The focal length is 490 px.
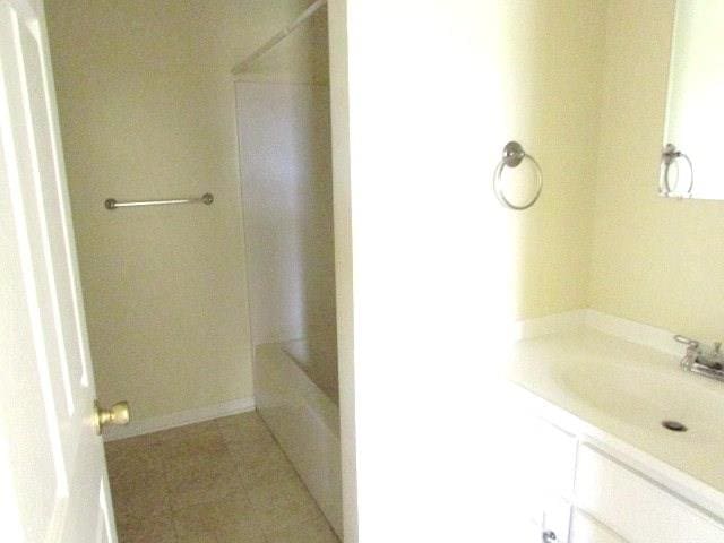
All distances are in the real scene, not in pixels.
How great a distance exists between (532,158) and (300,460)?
163cm

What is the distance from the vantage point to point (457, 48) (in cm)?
135

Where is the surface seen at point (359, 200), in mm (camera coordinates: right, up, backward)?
(-7, 184, -1289)

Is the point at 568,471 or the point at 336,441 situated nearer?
the point at 568,471

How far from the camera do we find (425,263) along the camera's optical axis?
1.43 m

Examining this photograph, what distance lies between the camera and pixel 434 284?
1.45 metres

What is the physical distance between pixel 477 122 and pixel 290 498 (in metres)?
1.71

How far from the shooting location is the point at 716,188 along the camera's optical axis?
1323 millimetres

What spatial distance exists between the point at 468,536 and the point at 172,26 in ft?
8.34

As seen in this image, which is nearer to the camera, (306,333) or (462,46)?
(462,46)

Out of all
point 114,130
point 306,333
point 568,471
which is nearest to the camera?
point 568,471

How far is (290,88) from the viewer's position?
8.89 feet

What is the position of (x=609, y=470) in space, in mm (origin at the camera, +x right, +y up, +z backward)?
(563, -452, -1127)

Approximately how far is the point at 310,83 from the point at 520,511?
7.52 feet

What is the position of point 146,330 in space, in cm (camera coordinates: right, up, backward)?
(-113, -31, -260)

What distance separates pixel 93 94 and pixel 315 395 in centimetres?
172

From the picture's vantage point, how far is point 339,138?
129cm

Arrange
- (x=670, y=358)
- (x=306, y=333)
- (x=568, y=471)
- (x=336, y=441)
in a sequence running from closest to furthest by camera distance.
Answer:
1. (x=568, y=471)
2. (x=670, y=358)
3. (x=336, y=441)
4. (x=306, y=333)

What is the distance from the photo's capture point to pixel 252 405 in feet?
9.66

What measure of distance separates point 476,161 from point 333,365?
1582 mm

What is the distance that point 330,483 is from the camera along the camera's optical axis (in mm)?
1929

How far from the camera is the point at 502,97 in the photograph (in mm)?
1448
